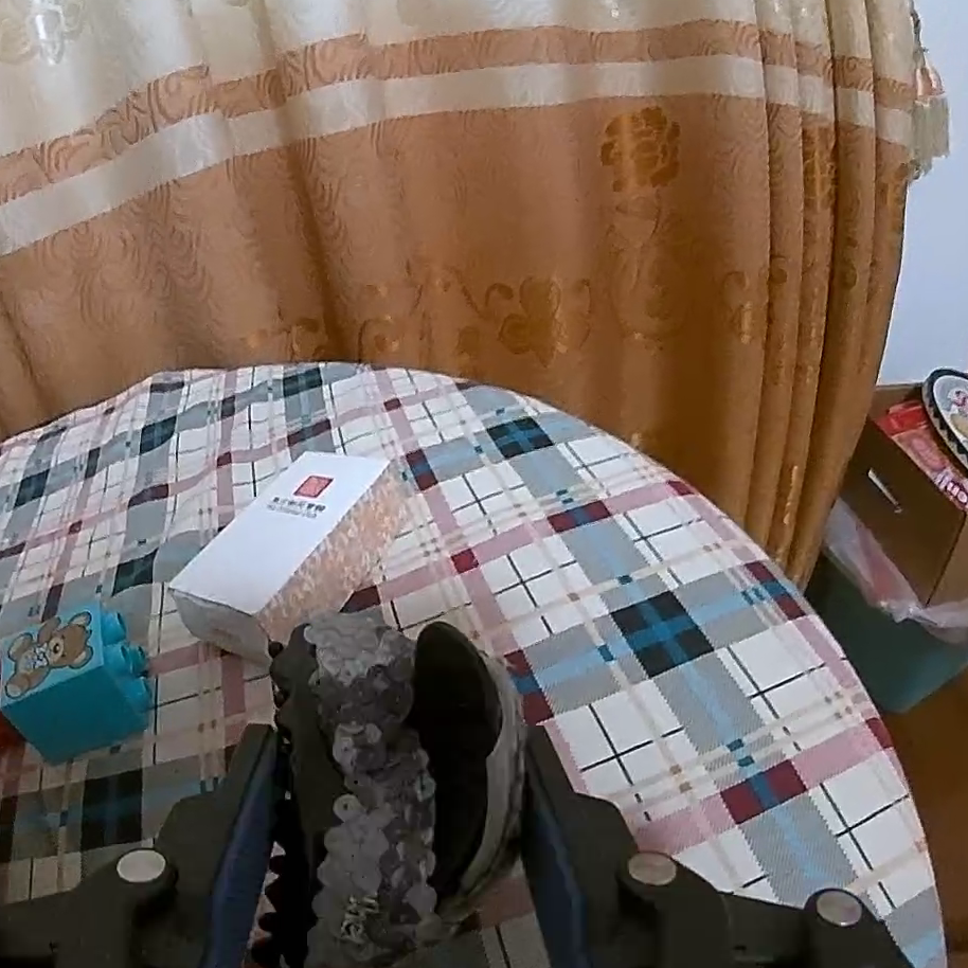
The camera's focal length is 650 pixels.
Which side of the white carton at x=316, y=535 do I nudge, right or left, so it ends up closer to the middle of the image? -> Left.
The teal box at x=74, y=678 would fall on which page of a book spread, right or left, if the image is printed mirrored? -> Right.
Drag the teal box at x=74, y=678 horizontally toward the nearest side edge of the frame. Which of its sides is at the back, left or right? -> Right.
